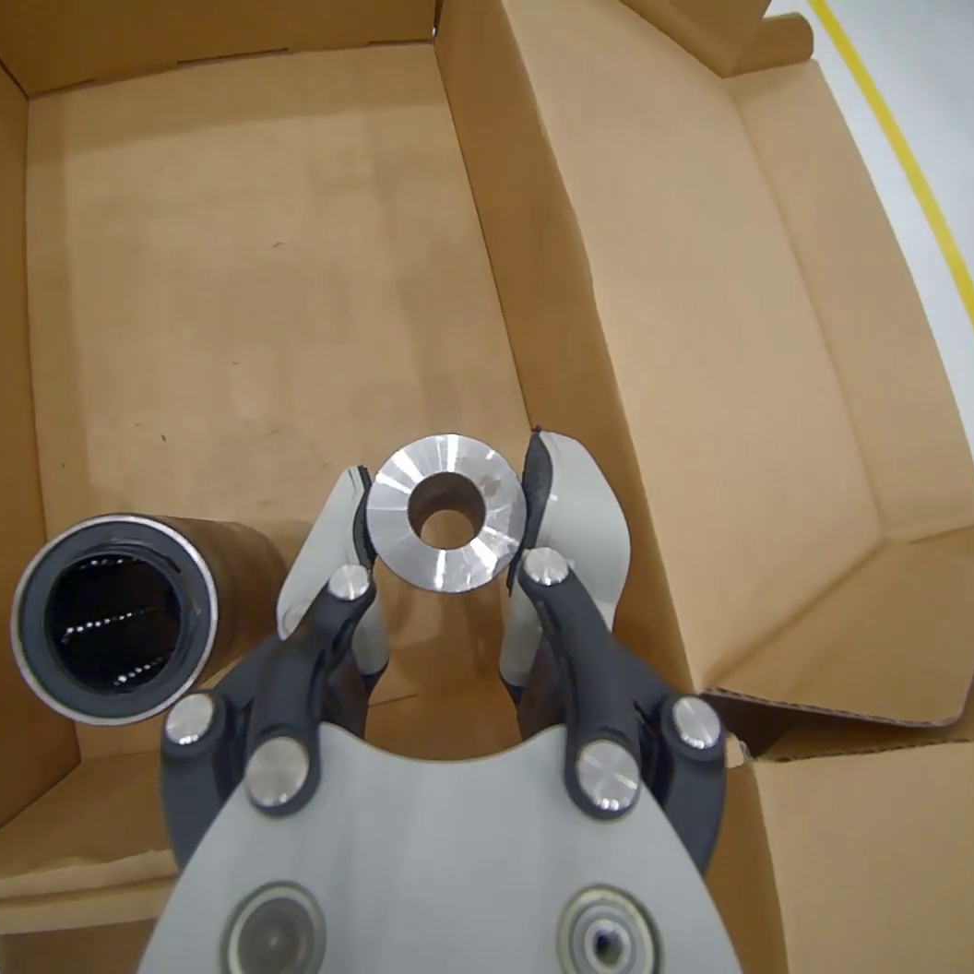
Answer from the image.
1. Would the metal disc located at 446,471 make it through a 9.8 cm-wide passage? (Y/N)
Y
